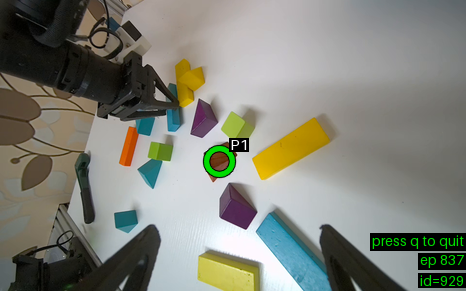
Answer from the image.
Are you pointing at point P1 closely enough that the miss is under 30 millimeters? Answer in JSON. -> {"value": false}
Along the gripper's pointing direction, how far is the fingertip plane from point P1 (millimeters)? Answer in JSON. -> {"value_mm": 135}
